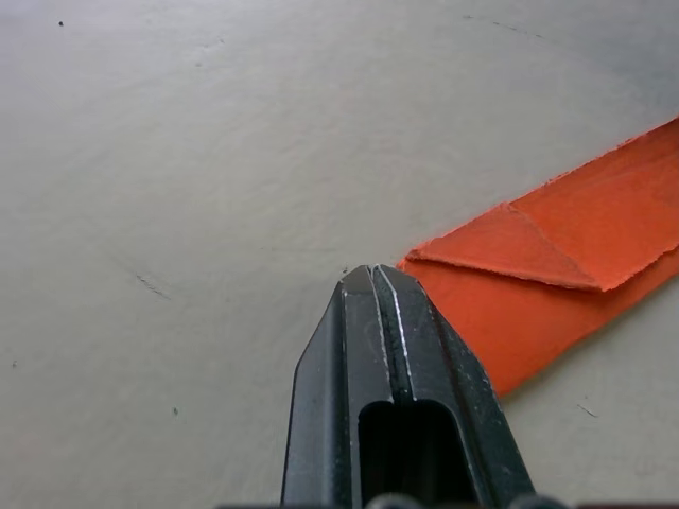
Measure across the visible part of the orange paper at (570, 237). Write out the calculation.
Physical size ≈ 4.1 cm
Endpoints: (536, 189), (622, 311)
Size in pixels = √((622 - 536)² + (311 - 189)²) = 149 px
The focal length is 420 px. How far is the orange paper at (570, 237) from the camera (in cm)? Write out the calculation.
Distance from the camera = focal length · physical size / size in pixels = 420 · 4.1 / 149 = 11.6 cm
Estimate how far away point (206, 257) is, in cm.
11.4
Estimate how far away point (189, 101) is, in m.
0.146
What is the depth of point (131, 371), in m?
0.098
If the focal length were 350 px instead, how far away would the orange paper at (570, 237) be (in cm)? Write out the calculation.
Distance from the camera = focal length · physical size / size in pixels = 350 · 4.1 / 149 = 9.6 cm
